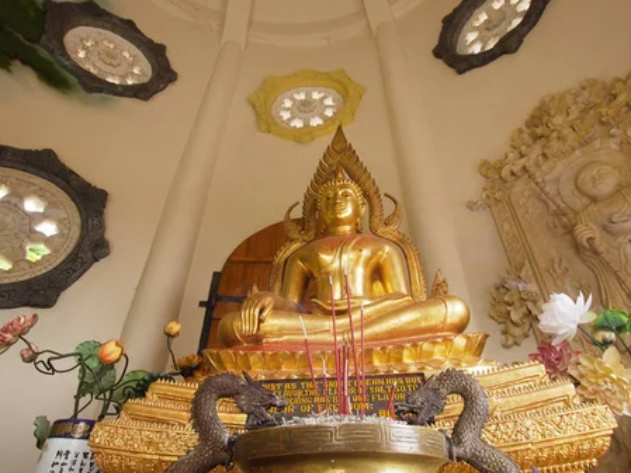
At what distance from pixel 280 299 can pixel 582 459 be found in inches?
57.8

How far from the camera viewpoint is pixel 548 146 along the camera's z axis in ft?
10.5

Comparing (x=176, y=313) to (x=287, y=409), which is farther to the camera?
(x=176, y=313)

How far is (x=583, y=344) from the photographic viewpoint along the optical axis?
2.49 m

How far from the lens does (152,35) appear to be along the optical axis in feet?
18.0

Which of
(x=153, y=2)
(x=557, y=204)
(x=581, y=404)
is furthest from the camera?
(x=153, y=2)

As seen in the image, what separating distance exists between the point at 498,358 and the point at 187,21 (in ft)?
17.6

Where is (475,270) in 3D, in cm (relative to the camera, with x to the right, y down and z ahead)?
(119, 25, 332)

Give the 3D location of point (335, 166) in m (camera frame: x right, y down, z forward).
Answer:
(0.15, -0.51, 3.29)

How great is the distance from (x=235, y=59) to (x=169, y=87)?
879 millimetres

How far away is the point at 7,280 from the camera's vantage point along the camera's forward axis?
3238 mm

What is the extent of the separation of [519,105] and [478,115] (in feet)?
1.28

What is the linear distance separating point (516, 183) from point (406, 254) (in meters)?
1.22

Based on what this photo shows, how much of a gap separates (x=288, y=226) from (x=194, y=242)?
1063 mm

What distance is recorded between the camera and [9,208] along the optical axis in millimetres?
3554

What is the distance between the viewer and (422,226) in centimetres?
360

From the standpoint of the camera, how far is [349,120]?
492cm

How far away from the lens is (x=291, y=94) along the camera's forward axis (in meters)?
5.37

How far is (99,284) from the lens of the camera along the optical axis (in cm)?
344

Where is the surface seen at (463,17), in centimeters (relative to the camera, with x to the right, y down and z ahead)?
(163, -241, 492)

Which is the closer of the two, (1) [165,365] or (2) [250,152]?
(1) [165,365]

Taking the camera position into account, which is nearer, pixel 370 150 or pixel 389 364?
pixel 389 364

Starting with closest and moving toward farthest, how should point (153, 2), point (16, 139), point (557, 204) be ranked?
point (557, 204) < point (16, 139) < point (153, 2)
